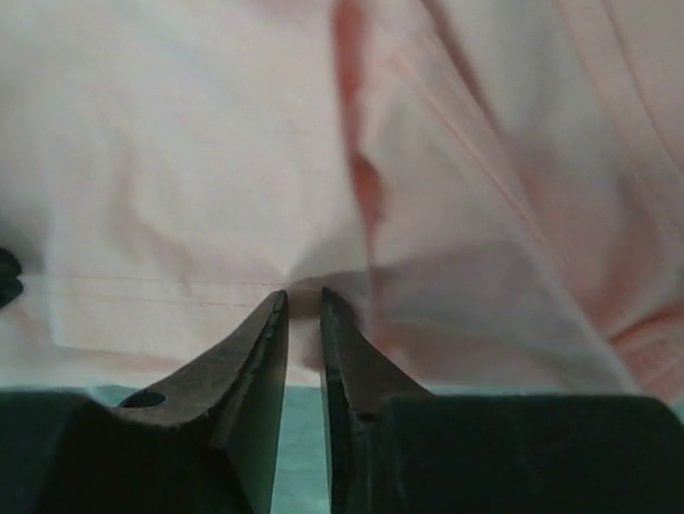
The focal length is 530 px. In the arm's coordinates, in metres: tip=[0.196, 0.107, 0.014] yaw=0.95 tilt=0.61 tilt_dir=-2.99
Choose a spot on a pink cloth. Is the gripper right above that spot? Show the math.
Pink cloth: pixel (466, 127)
Where the gripper would land: (305, 303)
Offset right in the picture ~ 0.040 m
Offset up in the picture ~ 0.054 m
Picture right, in the arm's axes = (cos(yaw), sin(yaw)) = (cos(0.95), sin(0.95)) = (0.582, 0.813)
Picture up, in the arm's axes = (-sin(yaw), cos(yaw)) = (-0.813, 0.582)
Move = offset right * picture right + offset up * picture up = 0.040 * (0.582, 0.813) + 0.054 * (-0.813, 0.582) = (-0.021, 0.064) m
New position = tip + move = (0.196, 0.107) + (-0.021, 0.064) = (0.175, 0.171) m
Distance to move = sqrt((-0.021)**2 + 0.064**2) = 0.067 m
Lined up (within 0.02 m)? 0.067 >= 0.02, so no
